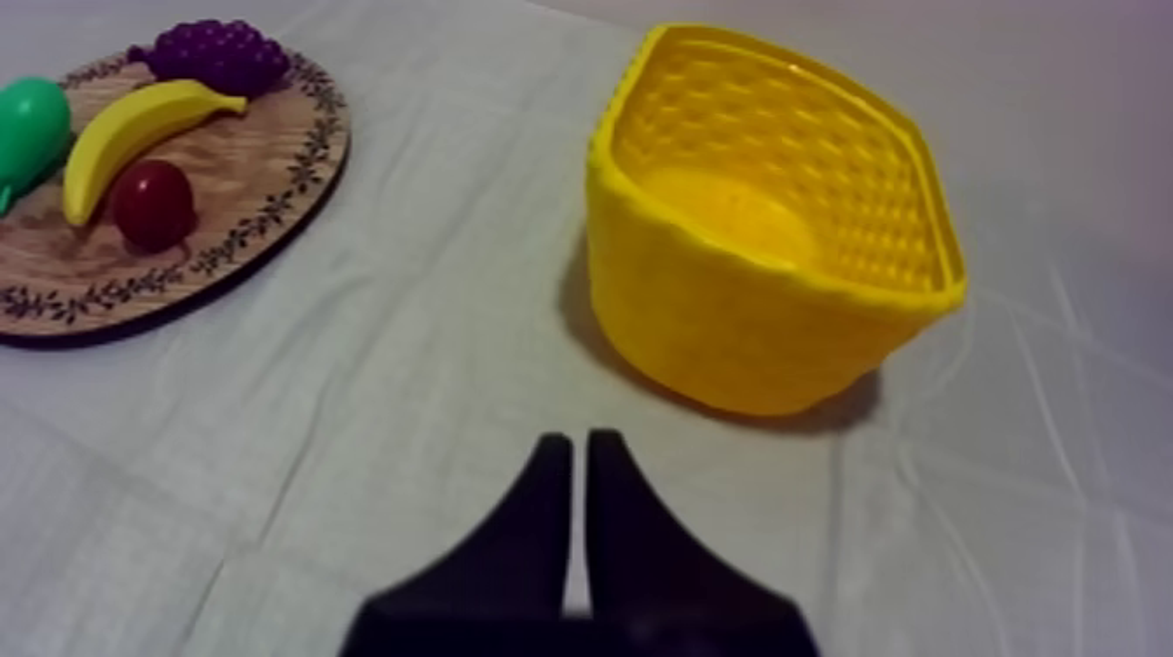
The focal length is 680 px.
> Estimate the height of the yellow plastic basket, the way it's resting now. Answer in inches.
4.2 inches
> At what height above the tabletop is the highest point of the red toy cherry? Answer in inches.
1.7 inches
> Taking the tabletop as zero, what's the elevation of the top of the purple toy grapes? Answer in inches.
2.0 inches
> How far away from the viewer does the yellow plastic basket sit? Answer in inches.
17.1 inches
